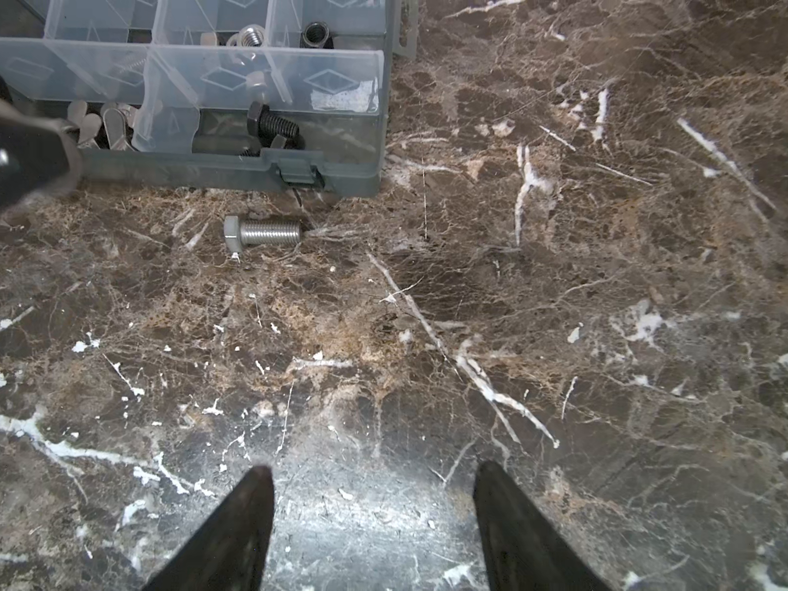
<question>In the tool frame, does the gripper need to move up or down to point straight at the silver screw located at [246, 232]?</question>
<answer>up</answer>
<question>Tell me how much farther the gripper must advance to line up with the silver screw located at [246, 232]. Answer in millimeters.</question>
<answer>158 millimeters</answer>
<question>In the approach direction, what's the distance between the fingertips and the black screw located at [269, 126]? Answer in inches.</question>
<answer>7.8 inches</answer>
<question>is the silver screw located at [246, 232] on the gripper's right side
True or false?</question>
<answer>false</answer>
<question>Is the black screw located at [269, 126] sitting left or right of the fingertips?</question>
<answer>left</answer>
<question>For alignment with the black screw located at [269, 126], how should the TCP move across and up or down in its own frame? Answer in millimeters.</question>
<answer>77 millimeters to the left, 81 millimeters up</answer>
